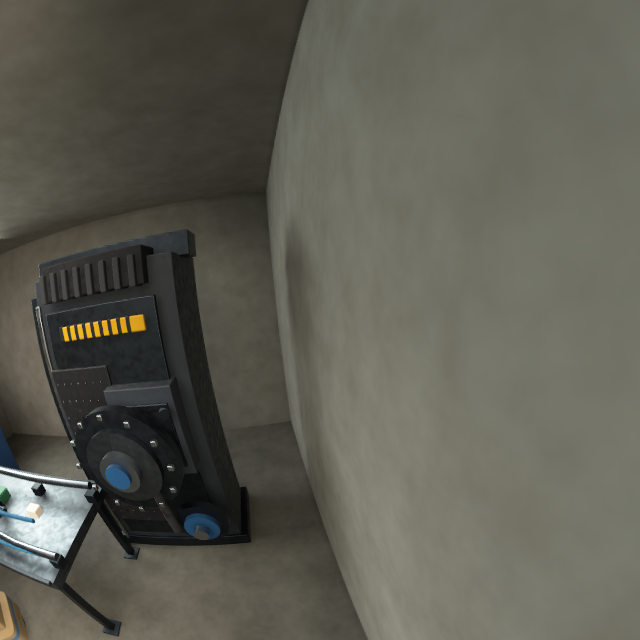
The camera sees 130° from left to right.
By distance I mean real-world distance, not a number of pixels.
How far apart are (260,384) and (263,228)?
6.824 feet

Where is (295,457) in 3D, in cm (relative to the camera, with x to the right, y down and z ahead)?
(-28.8, 161.5, 304.6)

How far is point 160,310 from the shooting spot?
1.45 metres

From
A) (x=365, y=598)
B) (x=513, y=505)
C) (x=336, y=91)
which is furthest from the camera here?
(x=365, y=598)

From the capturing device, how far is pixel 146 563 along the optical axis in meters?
1.39

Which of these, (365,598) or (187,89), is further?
(187,89)

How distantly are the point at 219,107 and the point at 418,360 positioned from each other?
1815 millimetres

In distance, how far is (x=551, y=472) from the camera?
0.17m

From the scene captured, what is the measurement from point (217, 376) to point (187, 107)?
3.18 m

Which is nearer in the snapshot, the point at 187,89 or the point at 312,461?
the point at 187,89

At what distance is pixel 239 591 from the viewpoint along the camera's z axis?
130.2cm

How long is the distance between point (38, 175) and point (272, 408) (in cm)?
388.3

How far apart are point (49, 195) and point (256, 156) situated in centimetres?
211.4

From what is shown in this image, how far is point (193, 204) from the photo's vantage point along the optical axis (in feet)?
10.44

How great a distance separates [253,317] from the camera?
3.59 meters

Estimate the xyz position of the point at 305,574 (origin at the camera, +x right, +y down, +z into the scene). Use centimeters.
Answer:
(-10.7, 187.7, 148.6)

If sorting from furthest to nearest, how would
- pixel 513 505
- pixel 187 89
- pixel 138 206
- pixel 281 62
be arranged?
pixel 138 206 > pixel 187 89 > pixel 281 62 > pixel 513 505

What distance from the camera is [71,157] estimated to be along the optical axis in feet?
4.08

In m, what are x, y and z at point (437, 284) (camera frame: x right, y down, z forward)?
(0.156, -0.047, 0.351)

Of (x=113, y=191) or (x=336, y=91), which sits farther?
(x=113, y=191)

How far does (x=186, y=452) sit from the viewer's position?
4.755ft

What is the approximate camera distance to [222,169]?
93.65 inches

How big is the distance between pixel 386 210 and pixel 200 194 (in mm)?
3297
